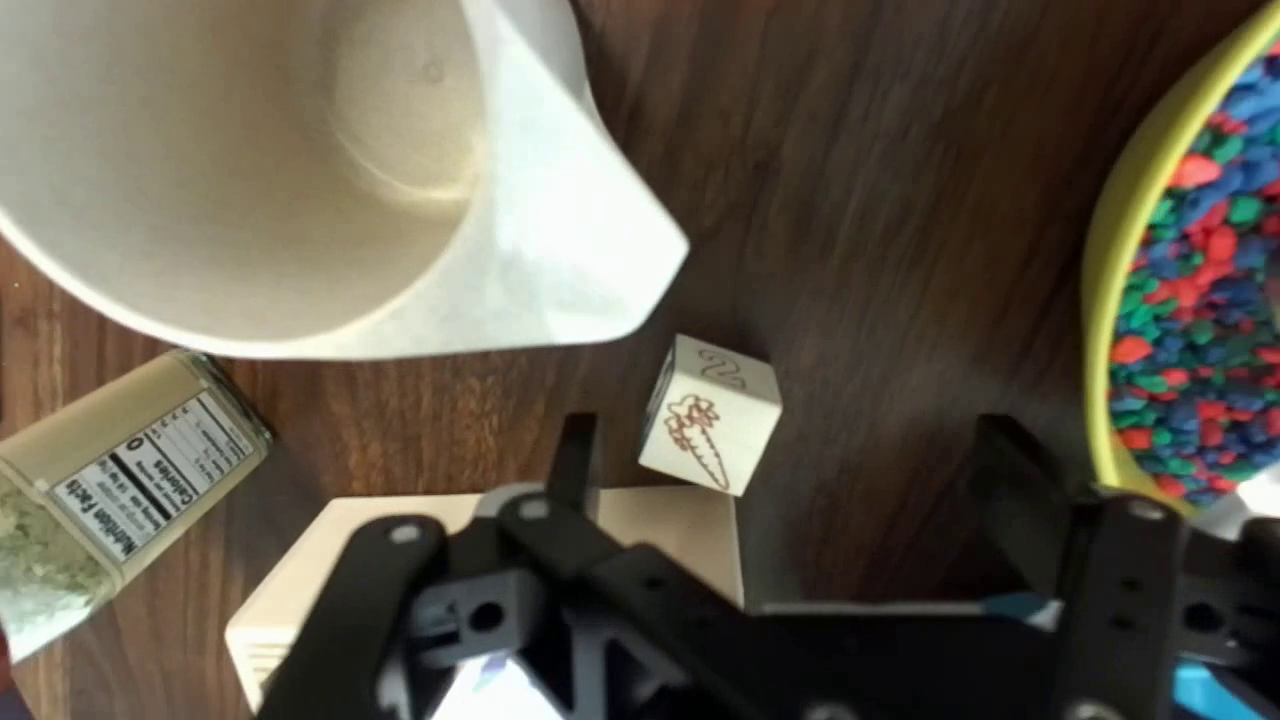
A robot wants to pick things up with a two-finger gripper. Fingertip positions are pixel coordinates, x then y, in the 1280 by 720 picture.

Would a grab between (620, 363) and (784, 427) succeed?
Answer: Yes

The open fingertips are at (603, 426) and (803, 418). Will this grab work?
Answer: Yes

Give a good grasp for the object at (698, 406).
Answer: [[568, 433], [857, 347]]

